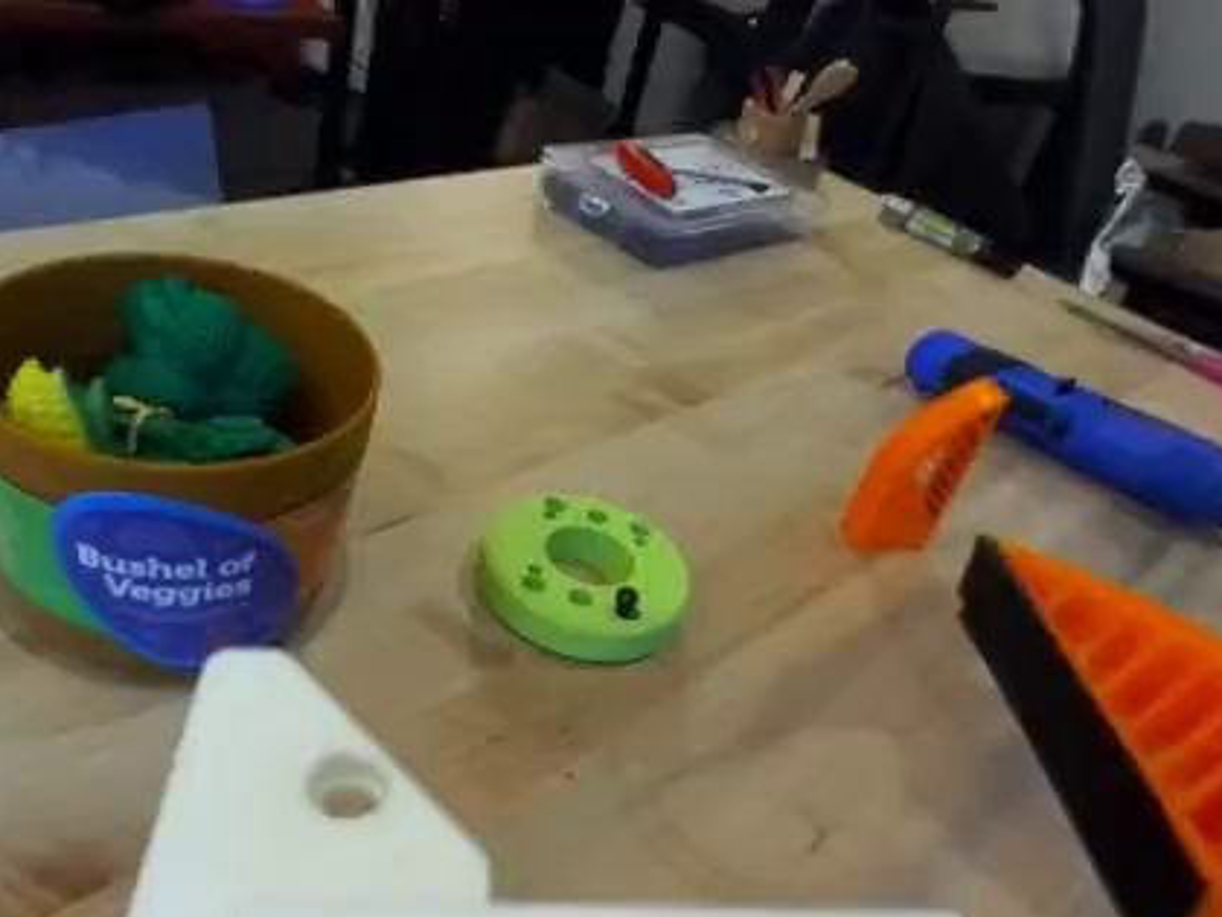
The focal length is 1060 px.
**Question:** Need the closer of the lime-green disc at pixel (580, 572) and the dark green vegetable at pixel (202, 356) to the camera.
**Answer:** the dark green vegetable

**Question:** how wide the lime-green disc at pixel (580, 572) is?
**Answer:** approx. 3.5 inches

**Question:** How far is the dark green vegetable at pixel (202, 356) from the lime-green disc at pixel (580, 572)?
**Answer:** approx. 7.1 inches

